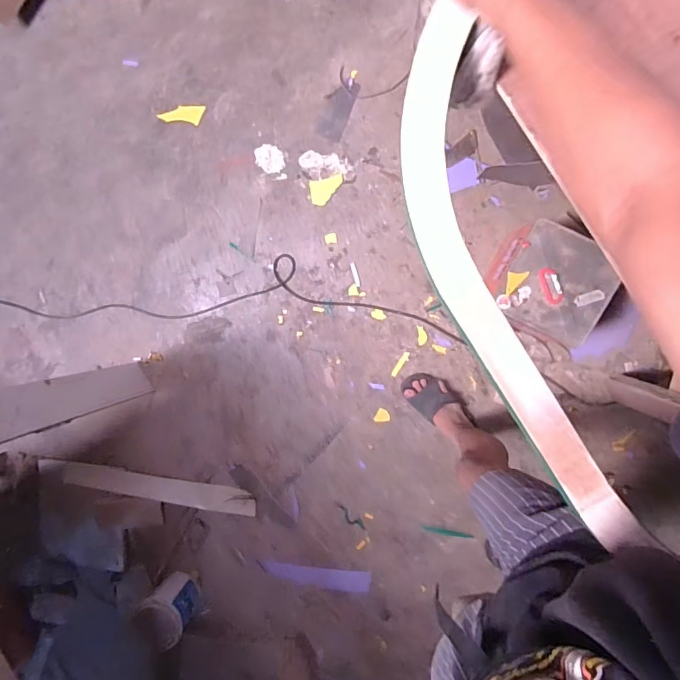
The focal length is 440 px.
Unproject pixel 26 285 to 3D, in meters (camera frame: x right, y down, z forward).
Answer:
(-1.077, -0.187, 1.497)

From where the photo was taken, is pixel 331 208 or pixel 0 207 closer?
pixel 331 208

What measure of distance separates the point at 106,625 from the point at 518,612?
161.8 cm

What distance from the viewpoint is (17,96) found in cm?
142.4

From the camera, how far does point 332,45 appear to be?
51.10 inches

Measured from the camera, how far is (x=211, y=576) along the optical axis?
1515 millimetres

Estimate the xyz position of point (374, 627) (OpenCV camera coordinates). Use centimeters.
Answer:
(11.4, 95.5, 145.9)

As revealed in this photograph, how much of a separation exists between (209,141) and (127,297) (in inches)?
22.64

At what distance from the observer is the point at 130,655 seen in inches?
60.88

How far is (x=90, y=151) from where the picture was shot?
4.616 feet

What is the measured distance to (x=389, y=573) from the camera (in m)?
1.423

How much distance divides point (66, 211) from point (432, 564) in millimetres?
1632

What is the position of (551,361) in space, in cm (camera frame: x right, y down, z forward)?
(62.2, 6.2, 130.4)

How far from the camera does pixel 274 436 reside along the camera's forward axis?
1.419 metres

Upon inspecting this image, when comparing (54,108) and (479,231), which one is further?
(54,108)

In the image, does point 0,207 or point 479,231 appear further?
point 0,207

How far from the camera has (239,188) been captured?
4.513ft

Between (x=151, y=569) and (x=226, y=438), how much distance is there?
1.778 feet

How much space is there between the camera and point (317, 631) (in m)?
1.490

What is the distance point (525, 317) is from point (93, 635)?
176.0cm

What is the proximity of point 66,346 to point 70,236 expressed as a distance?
0.371m
